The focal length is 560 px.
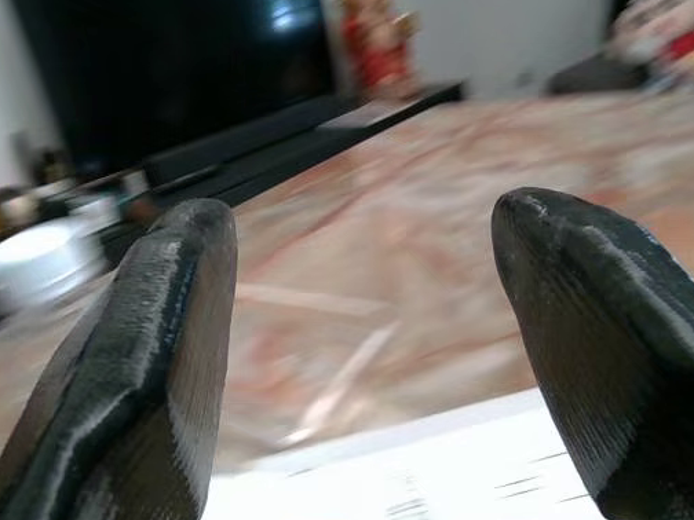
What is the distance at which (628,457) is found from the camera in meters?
0.065

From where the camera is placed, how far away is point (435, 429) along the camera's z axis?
0.249m

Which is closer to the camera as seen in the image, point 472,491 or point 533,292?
point 533,292

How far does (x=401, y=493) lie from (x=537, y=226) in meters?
0.162

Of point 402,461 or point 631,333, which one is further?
point 402,461

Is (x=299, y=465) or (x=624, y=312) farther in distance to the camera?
(x=299, y=465)

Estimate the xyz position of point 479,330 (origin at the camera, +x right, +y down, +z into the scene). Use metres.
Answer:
(0.077, 0.042, 0.328)

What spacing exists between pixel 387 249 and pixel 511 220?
14.60 inches

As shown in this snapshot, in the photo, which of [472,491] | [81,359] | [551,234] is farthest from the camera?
[472,491]

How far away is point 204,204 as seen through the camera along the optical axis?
0.290 feet

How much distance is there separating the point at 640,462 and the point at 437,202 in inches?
19.54

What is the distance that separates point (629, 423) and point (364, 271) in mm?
368

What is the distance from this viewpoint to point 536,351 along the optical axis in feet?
0.281

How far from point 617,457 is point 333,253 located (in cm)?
41.0

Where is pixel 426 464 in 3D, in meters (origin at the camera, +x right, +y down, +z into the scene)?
(0.032, 0.084, 0.227)

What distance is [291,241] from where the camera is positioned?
0.520m

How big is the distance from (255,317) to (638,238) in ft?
1.097

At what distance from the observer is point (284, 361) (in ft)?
1.079

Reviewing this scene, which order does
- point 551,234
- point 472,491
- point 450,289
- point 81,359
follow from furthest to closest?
1. point 450,289
2. point 472,491
3. point 551,234
4. point 81,359

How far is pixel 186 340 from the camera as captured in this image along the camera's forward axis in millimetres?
62

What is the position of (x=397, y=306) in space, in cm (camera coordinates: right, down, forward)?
(3.3, 3.1, 37.3)

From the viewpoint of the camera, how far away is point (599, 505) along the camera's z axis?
72 millimetres

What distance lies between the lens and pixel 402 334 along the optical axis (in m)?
0.336
